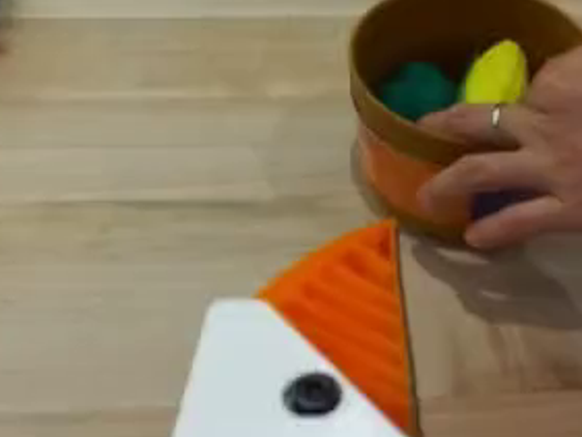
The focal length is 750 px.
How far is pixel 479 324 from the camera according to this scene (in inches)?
17.55

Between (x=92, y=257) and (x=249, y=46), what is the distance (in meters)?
0.16

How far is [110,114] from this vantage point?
47.9 centimetres

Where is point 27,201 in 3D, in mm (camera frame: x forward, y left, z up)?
(477, 155, 10)

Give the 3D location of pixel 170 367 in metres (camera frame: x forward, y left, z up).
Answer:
(0.466, 0.070, -0.089)

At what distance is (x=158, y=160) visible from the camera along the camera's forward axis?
477 mm

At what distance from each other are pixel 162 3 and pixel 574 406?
0.35 m

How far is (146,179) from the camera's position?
476 mm

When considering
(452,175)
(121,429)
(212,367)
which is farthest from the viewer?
(121,429)

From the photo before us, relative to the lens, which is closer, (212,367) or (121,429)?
(212,367)

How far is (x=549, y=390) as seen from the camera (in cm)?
43.3

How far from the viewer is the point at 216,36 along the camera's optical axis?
0.48 meters

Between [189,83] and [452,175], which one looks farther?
[189,83]

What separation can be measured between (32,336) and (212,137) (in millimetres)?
158

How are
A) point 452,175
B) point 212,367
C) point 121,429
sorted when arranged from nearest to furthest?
point 212,367 < point 452,175 < point 121,429

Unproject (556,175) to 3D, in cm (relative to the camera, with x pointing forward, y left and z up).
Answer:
(33.4, -12.2, 2.0)

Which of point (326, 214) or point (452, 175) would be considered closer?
point (452, 175)

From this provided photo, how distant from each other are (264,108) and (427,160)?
0.14m

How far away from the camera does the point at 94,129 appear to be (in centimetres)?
47.8

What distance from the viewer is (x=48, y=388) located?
47.0 cm

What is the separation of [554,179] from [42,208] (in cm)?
30.3

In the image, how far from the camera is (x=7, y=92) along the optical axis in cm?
48.1

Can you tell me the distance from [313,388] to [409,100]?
33.1 cm
